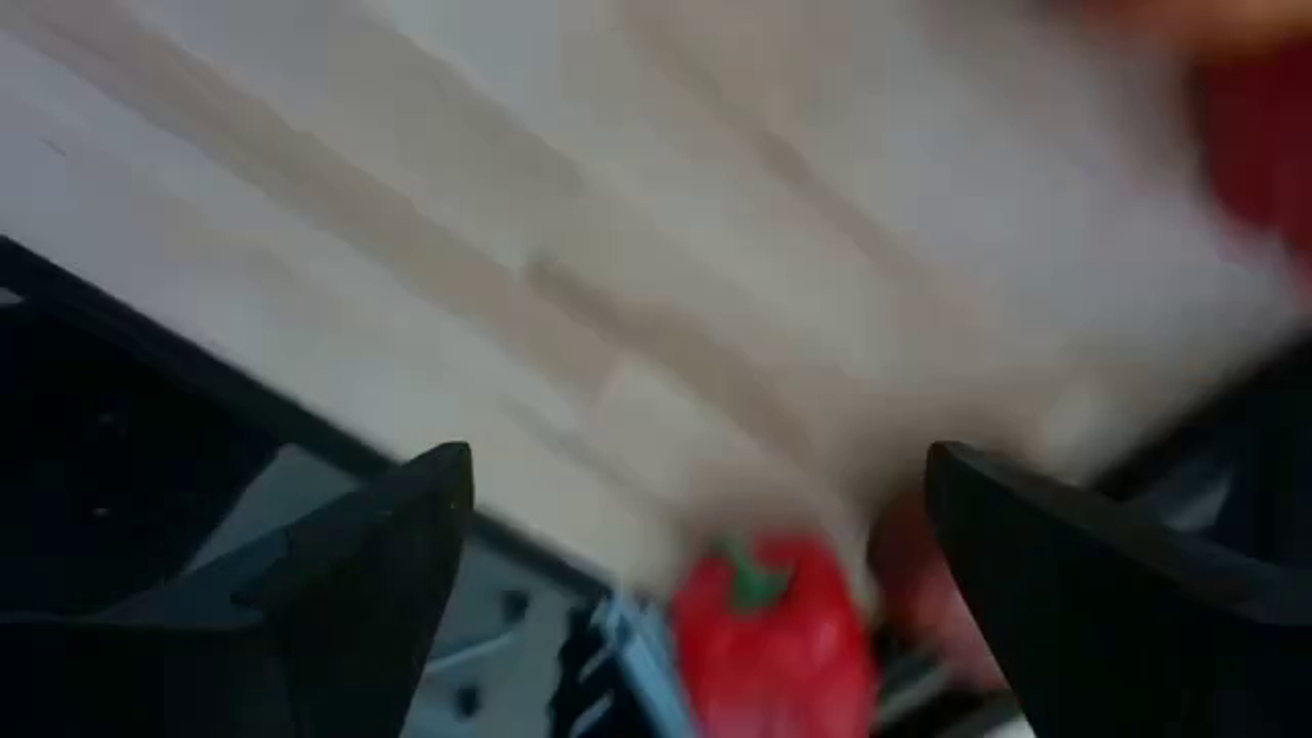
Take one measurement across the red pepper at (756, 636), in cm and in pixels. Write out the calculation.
Physical size: about 6.8 cm
Endpoints: (675, 636), (866, 636)
Size in the image = 866 - 675 = 191 px
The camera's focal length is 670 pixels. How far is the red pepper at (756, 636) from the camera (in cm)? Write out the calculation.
Distance = focal length * physical size / size in the image = 670 * 6.8 / 191 = 23.9 cm
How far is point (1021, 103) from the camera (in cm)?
19.3
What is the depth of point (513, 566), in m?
0.293
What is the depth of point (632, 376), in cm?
24.5
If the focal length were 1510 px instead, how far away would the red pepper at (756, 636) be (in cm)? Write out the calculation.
Distance = focal length * physical size / size in the image = 1510 * 6.8 / 191 = 53.8 cm
